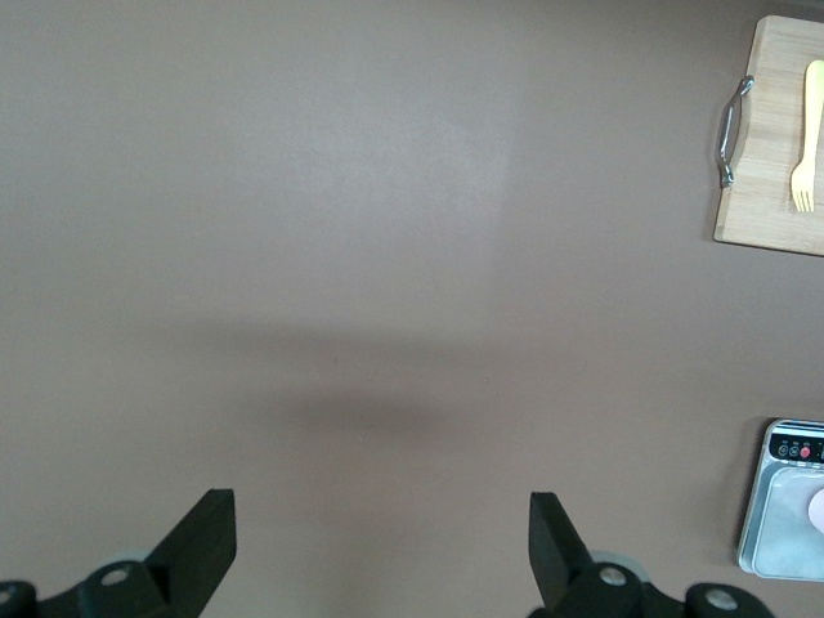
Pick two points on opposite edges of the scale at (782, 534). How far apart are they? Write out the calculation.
Real size ~ 19.7 cm
Edges: (780, 420), (780, 578)
Size in the image = 578 - 420 = 158 px
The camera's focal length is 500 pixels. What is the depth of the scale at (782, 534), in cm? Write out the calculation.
Distance = focal length * real size / size in the image = 500 * 19.7 / 158 = 62.3 cm
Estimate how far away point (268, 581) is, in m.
0.591
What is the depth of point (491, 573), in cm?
61.4
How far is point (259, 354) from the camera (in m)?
0.547
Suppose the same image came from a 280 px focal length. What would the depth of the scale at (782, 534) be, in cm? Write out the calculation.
Distance = focal length * real size / size in the image = 280 * 19.7 / 158 = 34.9 cm
